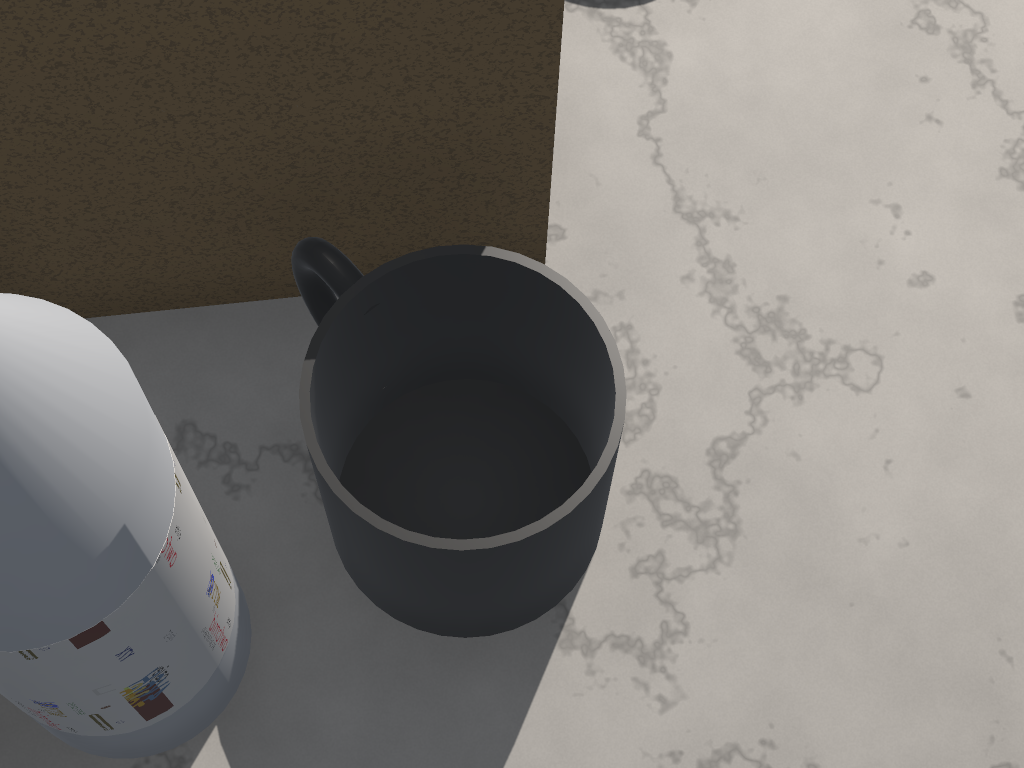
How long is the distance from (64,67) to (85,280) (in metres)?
0.130

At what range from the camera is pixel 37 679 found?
44.4 centimetres

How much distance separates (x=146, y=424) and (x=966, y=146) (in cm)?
35.7

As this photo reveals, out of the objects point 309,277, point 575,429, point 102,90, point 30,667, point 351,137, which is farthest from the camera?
point 575,429

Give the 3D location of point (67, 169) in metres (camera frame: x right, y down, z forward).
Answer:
(-0.129, -0.062, 0.514)

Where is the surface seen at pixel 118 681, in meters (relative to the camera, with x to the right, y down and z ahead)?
(-0.103, 0.078, 0.466)

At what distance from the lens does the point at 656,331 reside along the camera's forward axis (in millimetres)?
611

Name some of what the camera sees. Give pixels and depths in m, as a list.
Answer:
- mug (459, 430): 0.592 m

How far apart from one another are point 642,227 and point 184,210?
0.167 meters

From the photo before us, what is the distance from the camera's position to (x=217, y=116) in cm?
49.6

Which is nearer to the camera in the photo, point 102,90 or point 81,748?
point 102,90

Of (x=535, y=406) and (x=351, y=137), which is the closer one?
(x=351, y=137)

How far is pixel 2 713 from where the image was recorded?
1.837 feet

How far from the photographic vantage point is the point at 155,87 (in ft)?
1.569

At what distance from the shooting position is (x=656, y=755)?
558 mm

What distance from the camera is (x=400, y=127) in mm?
514

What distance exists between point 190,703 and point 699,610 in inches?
6.50

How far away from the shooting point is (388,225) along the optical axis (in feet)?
1.874
